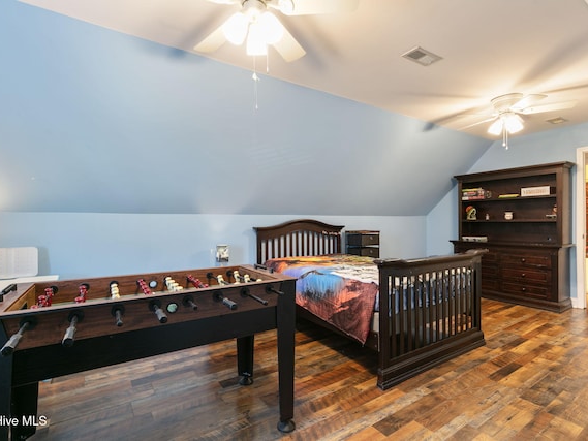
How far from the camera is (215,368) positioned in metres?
2.53

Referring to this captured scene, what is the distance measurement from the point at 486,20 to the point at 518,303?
399 centimetres

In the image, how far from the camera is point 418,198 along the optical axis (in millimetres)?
5493

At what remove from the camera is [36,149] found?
248cm

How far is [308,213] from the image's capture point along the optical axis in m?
4.51

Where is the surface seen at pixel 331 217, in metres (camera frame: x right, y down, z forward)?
(0.57, -0.05, 4.80)

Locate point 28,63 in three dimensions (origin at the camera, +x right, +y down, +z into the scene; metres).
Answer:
(-1.82, -1.07, 2.04)

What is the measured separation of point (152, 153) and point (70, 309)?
1.97 meters

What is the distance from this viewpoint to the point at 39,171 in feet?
8.60

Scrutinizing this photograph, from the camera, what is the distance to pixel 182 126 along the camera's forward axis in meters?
2.80

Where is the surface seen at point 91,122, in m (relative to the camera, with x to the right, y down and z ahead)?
(-1.66, -0.80, 2.47)

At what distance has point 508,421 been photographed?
6.24 ft

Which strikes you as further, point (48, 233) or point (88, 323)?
point (48, 233)

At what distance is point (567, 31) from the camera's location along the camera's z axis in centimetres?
217

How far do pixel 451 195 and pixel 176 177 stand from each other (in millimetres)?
4834

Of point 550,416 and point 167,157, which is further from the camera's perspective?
point 167,157

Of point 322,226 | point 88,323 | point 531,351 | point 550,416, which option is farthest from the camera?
point 322,226

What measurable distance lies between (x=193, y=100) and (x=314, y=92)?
1.16 metres

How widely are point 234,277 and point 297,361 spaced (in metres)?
1.00

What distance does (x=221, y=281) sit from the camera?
2.10 metres

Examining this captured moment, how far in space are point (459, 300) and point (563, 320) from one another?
189cm

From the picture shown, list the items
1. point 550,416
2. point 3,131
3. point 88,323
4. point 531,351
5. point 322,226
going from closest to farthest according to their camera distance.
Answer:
point 88,323 → point 550,416 → point 3,131 → point 531,351 → point 322,226

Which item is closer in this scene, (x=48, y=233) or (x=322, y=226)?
(x=48, y=233)
